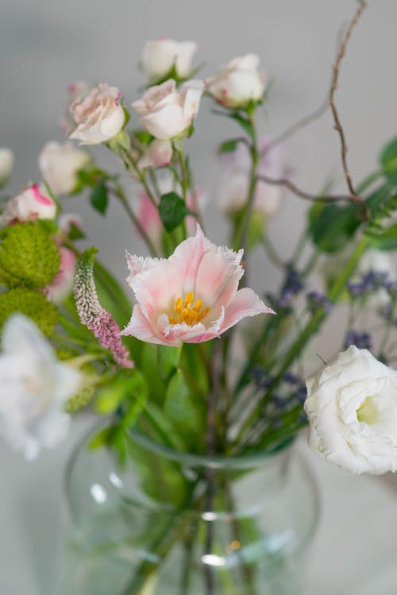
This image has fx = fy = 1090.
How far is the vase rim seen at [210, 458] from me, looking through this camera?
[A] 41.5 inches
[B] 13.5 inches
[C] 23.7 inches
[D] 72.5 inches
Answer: C
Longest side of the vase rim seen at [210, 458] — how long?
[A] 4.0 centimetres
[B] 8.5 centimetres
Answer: B
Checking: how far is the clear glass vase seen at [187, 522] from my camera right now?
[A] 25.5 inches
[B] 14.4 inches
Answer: A
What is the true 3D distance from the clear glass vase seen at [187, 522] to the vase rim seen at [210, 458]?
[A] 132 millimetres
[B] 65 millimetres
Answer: B
